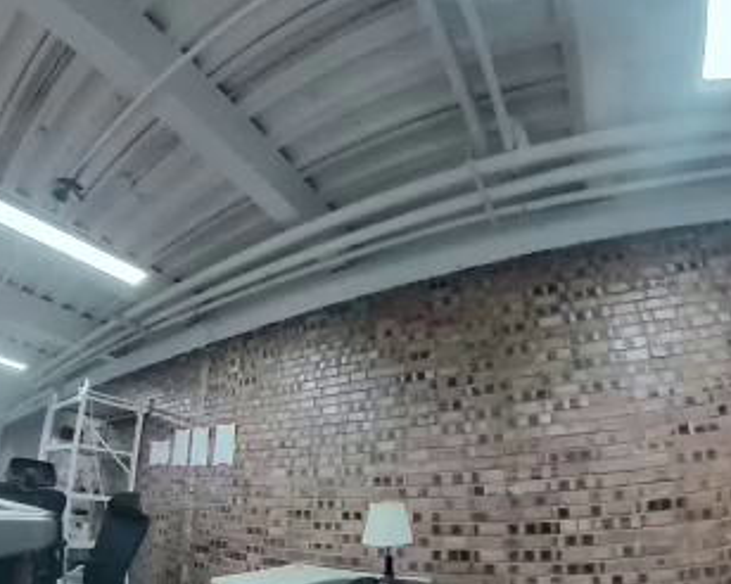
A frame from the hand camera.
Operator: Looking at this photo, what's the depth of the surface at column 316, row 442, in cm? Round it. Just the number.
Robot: 185
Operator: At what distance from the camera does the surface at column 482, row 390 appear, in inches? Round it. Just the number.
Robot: 62
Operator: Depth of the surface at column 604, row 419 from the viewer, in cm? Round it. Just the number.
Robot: 126
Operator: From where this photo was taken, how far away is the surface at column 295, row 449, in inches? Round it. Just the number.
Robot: 75
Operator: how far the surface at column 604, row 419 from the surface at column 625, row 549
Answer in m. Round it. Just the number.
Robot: 0.55
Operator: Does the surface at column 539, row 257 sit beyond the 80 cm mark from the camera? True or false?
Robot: True.
